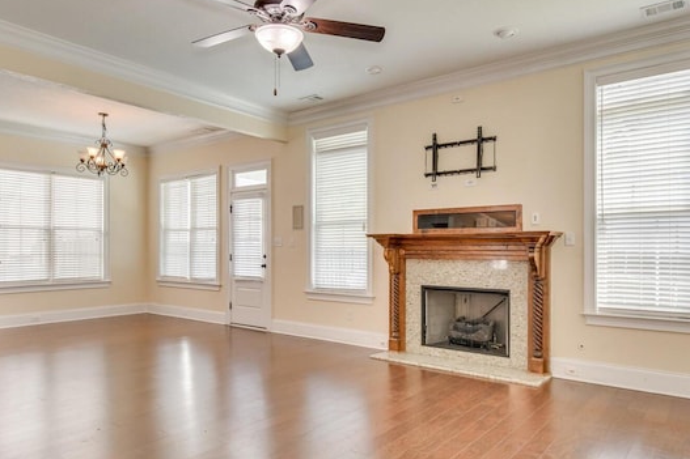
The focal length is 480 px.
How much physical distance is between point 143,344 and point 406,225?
3.59 metres

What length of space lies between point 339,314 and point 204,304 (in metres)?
2.91

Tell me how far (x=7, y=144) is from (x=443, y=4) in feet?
22.5

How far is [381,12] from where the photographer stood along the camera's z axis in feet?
12.6

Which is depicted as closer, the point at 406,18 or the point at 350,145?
the point at 406,18

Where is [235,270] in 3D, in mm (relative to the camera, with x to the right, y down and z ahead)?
(-1728, 643, 7640)

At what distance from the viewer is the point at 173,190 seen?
8759mm

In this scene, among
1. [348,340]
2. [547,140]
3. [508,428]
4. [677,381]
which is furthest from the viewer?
[348,340]

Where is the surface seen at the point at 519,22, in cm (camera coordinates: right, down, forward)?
(145, -172, 403)

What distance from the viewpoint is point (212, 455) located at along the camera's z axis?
2.81 m

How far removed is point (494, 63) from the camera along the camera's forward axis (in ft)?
16.1

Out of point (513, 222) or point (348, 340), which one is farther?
point (348, 340)

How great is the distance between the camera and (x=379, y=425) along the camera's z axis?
130 inches

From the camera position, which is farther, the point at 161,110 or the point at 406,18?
the point at 161,110

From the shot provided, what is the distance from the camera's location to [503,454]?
9.24 feet

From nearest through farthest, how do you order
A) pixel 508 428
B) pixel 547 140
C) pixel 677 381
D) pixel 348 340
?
pixel 508 428 → pixel 677 381 → pixel 547 140 → pixel 348 340

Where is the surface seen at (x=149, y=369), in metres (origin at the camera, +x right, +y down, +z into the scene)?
(-1.94, 1.40, 4.84)

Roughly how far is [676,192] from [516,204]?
1341 millimetres

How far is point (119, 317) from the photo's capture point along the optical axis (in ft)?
27.9

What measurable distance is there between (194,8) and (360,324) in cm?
392

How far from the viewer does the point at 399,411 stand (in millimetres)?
3589

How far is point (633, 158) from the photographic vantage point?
4.23 meters

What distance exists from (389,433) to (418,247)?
256cm
